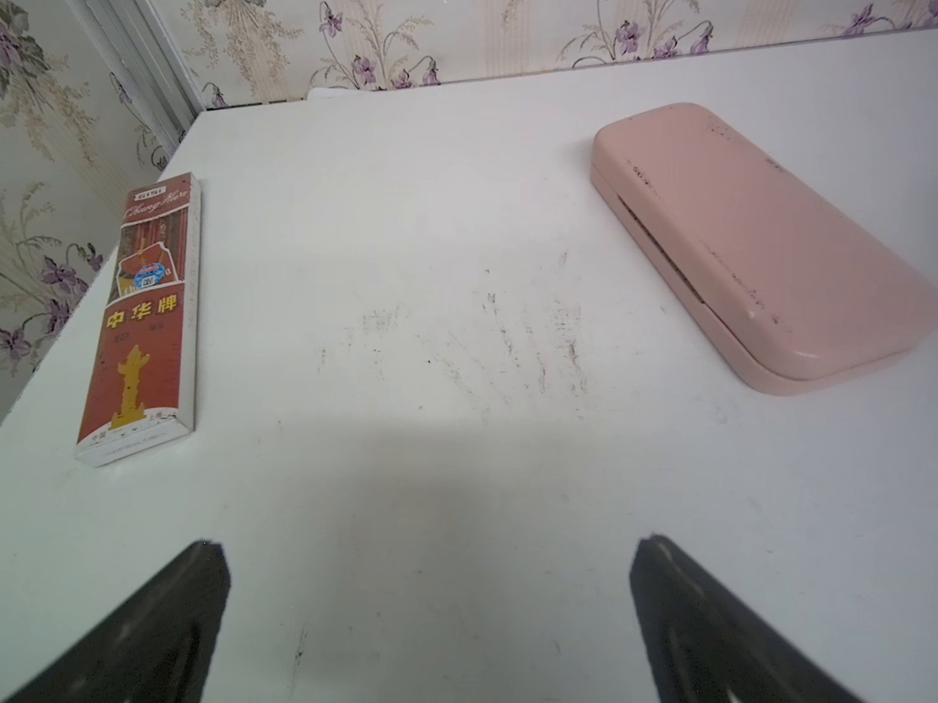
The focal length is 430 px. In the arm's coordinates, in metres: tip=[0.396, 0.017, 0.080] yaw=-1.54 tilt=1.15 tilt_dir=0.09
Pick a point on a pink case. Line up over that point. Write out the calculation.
Pink case: pixel (810, 305)
Where the gripper would land: (461, 606)
Gap right in the picture ≈ 0.145 m
Gap up in the picture ≈ 0.087 m
Picture right, in the arm's axes = (cos(yaw), sin(yaw)) = (cos(-1.54), sin(-1.54)) = (0.031, -1.000)
Picture up, in the arm's axes = (-sin(yaw), cos(yaw)) = (1.000, 0.031)
Move = gap right × picture right + gap up × picture up = 0.145 × (0.031, -1.000) + 0.087 × (1.000, 0.031) = (0.091, -0.142) m
New position = tip + move = (0.396, 0.017) + (0.091, -0.142) = (0.487, -0.125) m
Distance to move = √(0.091² + (-0.142)²) = 0.169 m
Lined up to begin with (within 0.02 m)? 0.169 ≥ 0.02, so no
